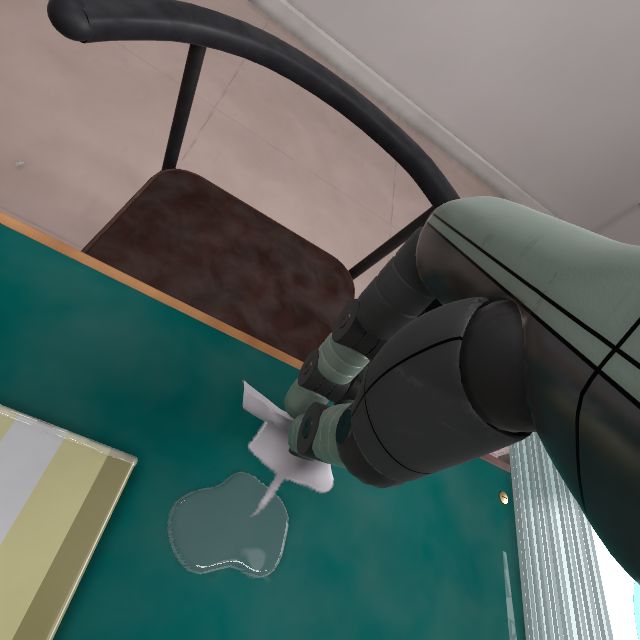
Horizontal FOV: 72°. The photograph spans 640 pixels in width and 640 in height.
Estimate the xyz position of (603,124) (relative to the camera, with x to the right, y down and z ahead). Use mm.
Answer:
(1438, -992, 2234)

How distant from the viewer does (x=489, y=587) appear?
0.269 metres

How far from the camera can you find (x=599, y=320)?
0.071m

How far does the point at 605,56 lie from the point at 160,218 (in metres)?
2.314

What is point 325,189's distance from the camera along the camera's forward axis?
1.689 metres

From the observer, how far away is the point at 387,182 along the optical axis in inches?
77.53

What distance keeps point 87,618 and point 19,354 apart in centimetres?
11.0

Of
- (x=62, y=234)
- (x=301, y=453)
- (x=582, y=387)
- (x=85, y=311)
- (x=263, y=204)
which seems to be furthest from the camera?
(x=263, y=204)

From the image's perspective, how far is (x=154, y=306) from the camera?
0.781 feet

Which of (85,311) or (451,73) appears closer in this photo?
(85,311)

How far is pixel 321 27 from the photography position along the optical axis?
2.123 metres

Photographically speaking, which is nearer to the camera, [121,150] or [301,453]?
[301,453]

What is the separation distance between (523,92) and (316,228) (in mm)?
1450

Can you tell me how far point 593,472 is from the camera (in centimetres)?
6.7

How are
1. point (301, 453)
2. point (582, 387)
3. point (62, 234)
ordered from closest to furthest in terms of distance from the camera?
point (582, 387) → point (301, 453) → point (62, 234)

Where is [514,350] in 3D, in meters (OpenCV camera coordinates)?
(0.037, 0.006, 0.084)

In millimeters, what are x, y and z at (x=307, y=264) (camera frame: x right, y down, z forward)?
(-22, -96, 763)

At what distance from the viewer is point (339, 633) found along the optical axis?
209 millimetres

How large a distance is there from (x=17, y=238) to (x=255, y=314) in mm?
440

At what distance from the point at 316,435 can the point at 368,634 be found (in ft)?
0.416

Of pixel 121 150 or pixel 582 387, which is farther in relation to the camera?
pixel 121 150

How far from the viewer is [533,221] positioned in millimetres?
104

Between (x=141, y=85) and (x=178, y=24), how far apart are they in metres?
1.083
